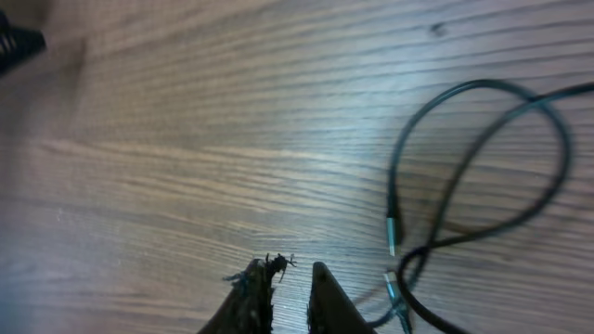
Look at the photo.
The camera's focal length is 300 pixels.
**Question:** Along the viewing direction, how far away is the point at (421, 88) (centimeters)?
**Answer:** 20.9 cm

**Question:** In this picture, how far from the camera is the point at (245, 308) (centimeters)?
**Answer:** 6.3 cm

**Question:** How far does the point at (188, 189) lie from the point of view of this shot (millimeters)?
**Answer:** 286 mm

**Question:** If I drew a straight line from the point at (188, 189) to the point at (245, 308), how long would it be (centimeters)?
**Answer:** 24.1 cm

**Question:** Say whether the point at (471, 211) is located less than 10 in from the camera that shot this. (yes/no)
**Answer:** yes

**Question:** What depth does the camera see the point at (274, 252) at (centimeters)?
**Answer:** 26.6 cm

